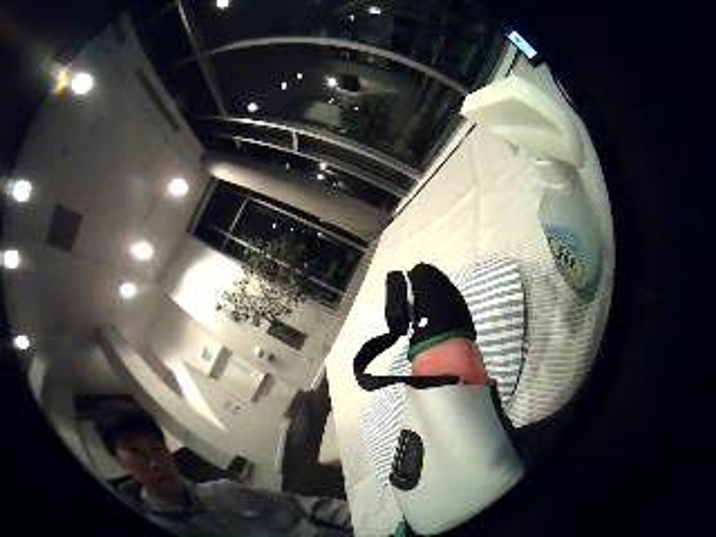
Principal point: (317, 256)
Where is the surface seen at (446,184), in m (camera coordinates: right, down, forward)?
(0.414, -0.233, 0.448)

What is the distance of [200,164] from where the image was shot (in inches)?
109.19

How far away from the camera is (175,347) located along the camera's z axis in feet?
9.03

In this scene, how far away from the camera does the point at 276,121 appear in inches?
76.88

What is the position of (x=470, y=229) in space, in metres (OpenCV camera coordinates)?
(0.291, -0.052, 0.257)

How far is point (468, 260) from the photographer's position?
0.24m

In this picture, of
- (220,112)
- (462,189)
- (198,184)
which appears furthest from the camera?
(198,184)

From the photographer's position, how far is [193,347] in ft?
9.20

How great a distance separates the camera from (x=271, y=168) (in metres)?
2.62

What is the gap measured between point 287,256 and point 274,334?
1508 mm

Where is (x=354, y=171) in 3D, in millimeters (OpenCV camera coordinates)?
(560, -1299, 2424)

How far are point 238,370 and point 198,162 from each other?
13.764 ft

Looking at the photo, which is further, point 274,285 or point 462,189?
point 274,285

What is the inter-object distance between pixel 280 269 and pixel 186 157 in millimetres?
2827

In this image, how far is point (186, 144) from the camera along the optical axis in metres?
2.29

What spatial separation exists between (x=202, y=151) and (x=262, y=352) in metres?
4.08

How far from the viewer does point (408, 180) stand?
2272mm

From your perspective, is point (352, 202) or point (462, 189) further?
point (352, 202)

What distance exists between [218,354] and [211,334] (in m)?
0.43

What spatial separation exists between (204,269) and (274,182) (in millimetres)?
2212

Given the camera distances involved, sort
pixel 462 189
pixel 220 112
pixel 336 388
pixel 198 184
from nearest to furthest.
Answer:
1. pixel 462 189
2. pixel 336 388
3. pixel 220 112
4. pixel 198 184

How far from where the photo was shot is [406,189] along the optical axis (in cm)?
246.6

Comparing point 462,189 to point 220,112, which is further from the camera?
point 220,112
